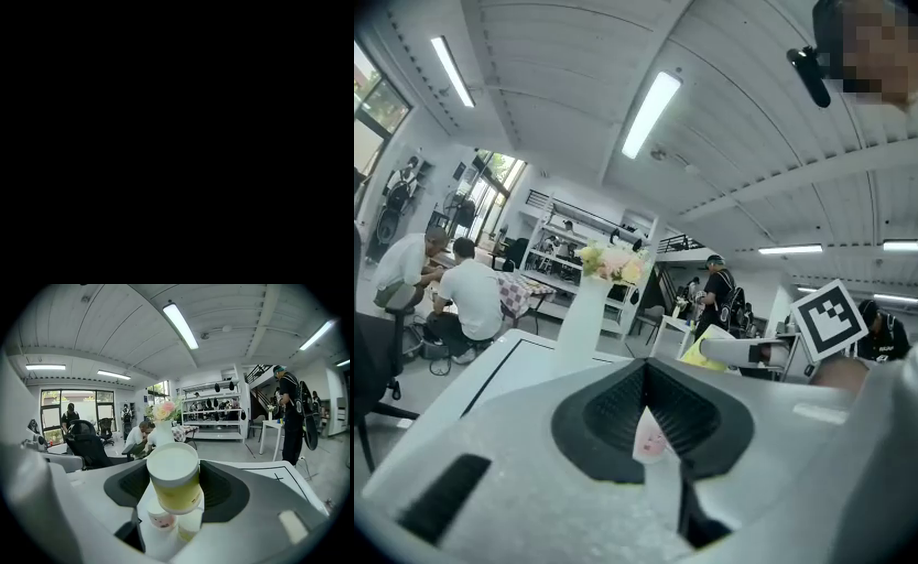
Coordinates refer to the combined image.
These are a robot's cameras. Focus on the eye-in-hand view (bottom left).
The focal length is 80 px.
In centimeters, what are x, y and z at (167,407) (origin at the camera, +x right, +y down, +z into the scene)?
(-2.5, -4.3, 26.9)

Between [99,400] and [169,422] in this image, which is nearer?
[169,422]

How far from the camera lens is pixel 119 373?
8.886 feet

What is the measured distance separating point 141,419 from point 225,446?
441.0 cm

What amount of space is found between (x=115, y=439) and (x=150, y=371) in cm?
353.5

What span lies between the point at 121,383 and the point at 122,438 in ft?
9.469

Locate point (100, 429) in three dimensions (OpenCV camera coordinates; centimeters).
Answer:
(-281.3, 33.1, 249.9)

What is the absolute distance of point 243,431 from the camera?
217.8cm

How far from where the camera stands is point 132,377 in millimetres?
3312

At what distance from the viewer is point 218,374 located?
6459mm

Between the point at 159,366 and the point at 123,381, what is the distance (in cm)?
219.1

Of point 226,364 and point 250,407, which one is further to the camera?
point 250,407

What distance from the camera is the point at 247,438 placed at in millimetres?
2262

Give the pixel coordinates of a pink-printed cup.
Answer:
(160,520)

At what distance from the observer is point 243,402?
2.173 m

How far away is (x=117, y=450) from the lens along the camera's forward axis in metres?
2.388

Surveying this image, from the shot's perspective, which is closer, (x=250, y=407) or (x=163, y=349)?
(x=163, y=349)

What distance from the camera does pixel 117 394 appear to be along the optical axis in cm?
381.6
